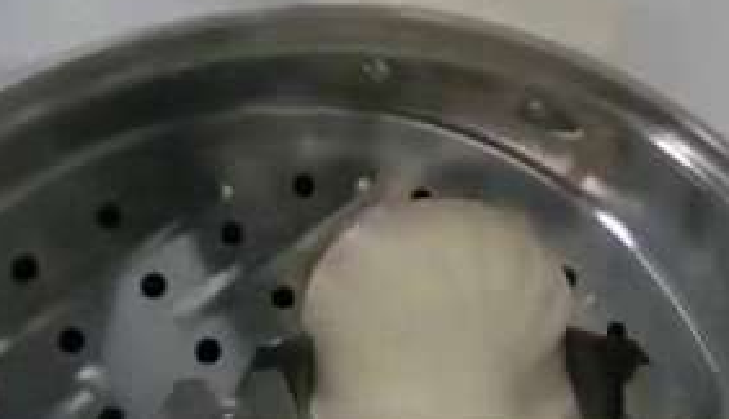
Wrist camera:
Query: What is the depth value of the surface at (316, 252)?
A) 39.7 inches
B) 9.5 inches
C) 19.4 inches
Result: B) 9.5 inches
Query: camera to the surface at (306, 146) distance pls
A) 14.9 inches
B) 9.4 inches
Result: B) 9.4 inches
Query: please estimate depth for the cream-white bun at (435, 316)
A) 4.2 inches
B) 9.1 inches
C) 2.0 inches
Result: B) 9.1 inches
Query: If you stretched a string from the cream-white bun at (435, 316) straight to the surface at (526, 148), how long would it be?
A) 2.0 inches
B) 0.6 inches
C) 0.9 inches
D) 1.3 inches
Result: A) 2.0 inches
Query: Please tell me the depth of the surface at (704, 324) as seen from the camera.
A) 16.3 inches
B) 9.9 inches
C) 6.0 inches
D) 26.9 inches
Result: B) 9.9 inches
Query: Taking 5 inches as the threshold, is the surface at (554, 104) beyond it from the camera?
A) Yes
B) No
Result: A) Yes
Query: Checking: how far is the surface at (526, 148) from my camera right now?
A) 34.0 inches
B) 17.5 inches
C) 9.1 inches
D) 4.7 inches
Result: C) 9.1 inches
